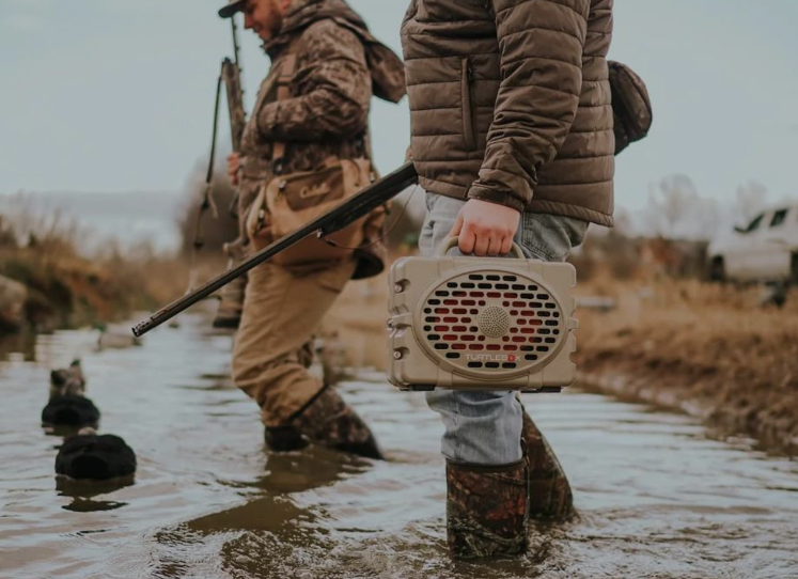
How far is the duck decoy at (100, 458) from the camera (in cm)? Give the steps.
Edge pixels: (55, 456), (136, 461)
Real size ≈ 34.1 cm
Apparent size = √((136 - 55)² + (461 - 456)²) = 81 px
Focal length ≈ 1090 px
Distance = focal length · real size / apparent size = 1090 · 34.1 / 81 = 458.9 cm
